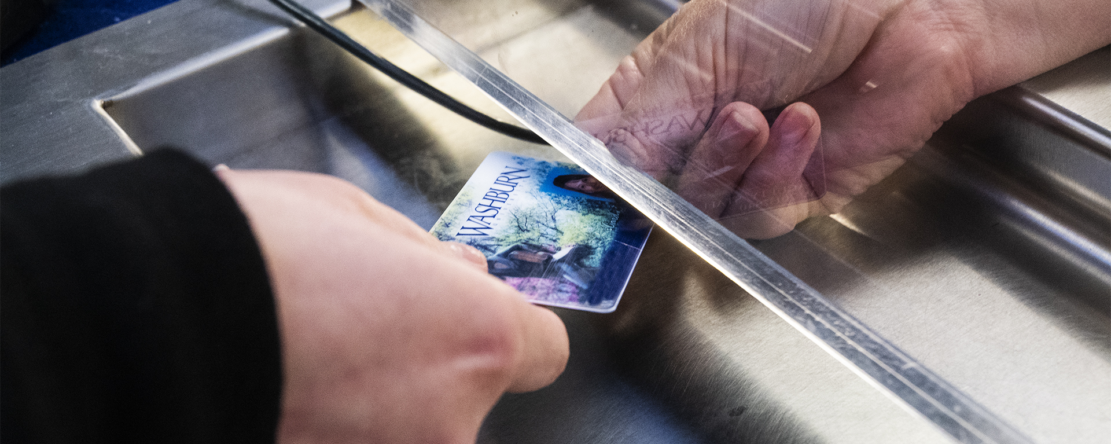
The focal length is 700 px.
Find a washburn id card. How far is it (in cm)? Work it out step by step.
Position in the image: (548, 231)
Edges: (459, 191), (632, 267)
Apparent span = √((632 - 459)² + (267 - 191)²) = 189 px
True span ≈ 8.2 cm
Depth = focal length × true span / apparent span = 700 × 8.2 / 189 = 30.4 cm
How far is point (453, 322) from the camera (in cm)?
17.3
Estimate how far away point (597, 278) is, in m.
0.285
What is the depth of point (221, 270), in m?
0.147
